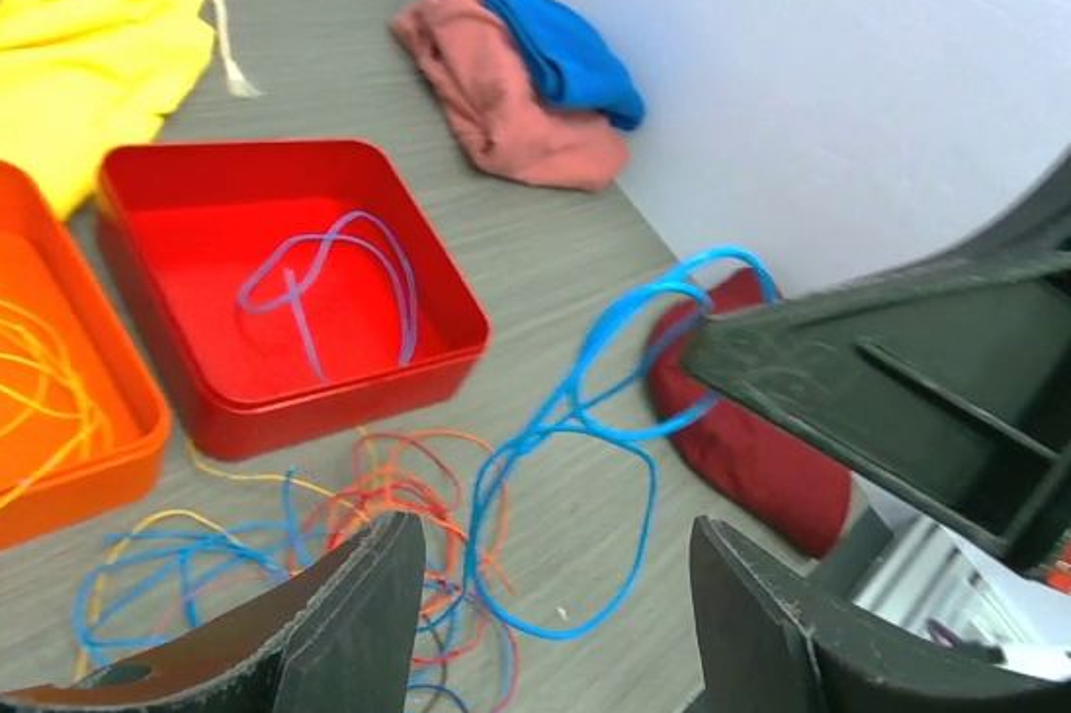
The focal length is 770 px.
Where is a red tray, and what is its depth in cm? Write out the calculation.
Pixel: (194, 213)
Opposite edges: (134, 317), (432, 230)
Span in the image = √((432 − 134)² + (317 − 230)²) = 310 px
Physical span ≈ 19.2 cm
Distance = focal length × physical span / span in the image = 770 × 19.2 / 310 = 47.7 cm
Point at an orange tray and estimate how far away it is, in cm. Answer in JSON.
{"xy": [12, 252], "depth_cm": 42.3}
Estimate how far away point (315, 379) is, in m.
0.480
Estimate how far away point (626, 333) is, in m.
0.653
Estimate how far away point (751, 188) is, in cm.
72.2
